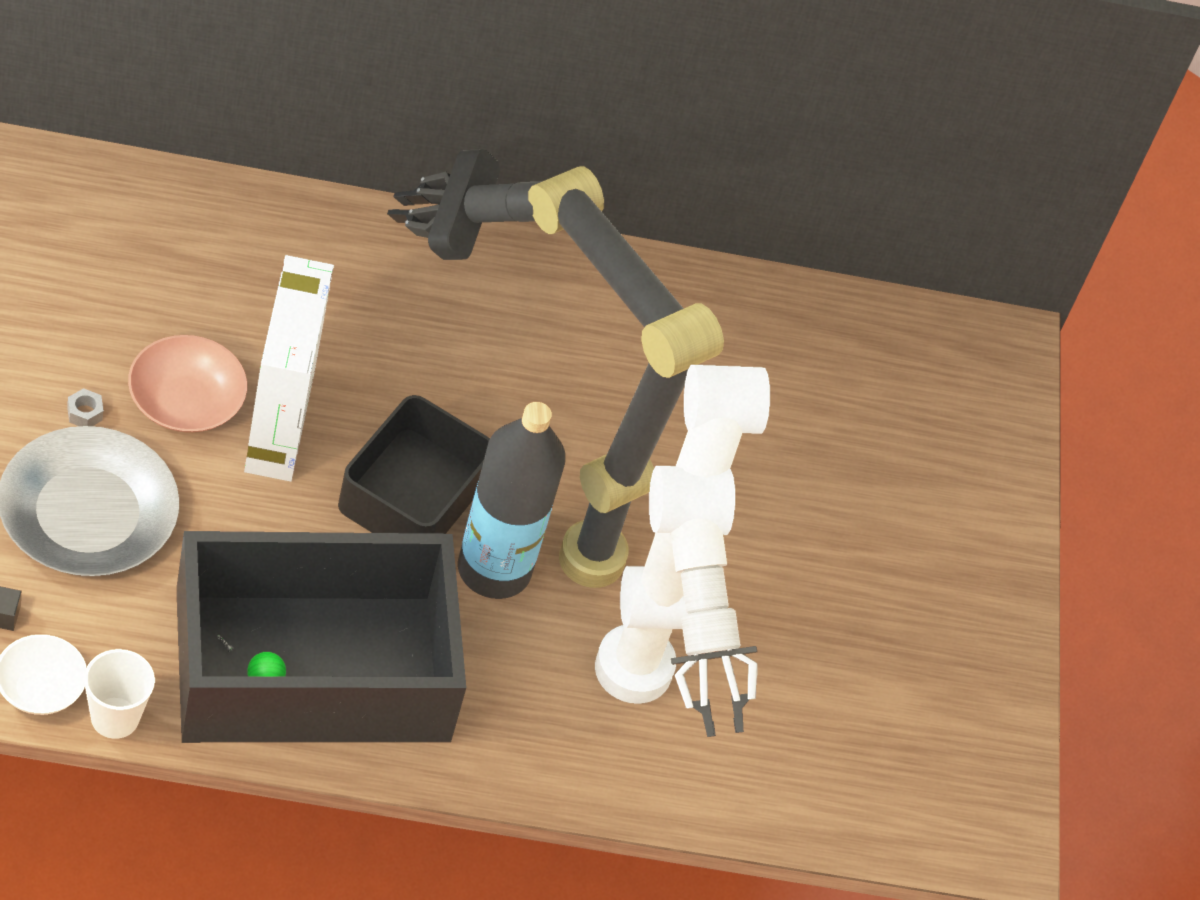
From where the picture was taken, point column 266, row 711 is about 358 centimeters away.
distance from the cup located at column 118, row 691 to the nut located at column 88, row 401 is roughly 40 centimeters
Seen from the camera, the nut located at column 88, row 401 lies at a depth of 384 centimeters.
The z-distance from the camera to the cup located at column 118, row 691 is 362 centimeters.
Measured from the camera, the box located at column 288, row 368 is 366 centimeters away.
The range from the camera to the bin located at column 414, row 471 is 387 centimeters.
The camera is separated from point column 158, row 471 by 379 centimeters.
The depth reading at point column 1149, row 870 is 464 centimeters.
